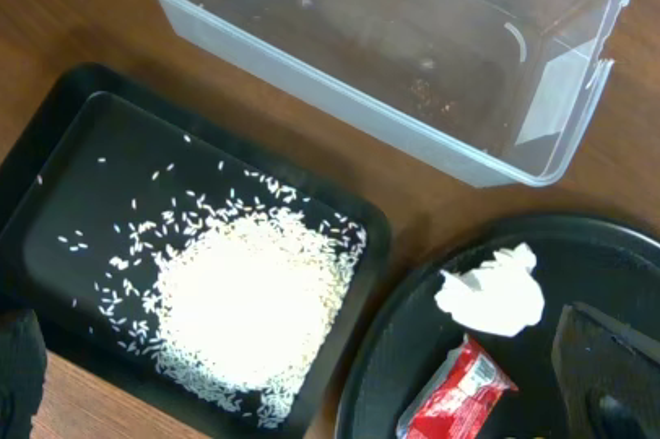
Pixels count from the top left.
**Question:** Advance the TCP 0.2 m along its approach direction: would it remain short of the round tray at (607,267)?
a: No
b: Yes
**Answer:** b: Yes

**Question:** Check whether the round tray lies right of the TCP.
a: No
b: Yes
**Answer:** b: Yes

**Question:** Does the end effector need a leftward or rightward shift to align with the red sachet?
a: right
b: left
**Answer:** a: right

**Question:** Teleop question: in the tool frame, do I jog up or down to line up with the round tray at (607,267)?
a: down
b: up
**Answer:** a: down

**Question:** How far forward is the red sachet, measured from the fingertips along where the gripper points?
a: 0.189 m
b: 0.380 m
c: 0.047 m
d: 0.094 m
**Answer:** a: 0.189 m

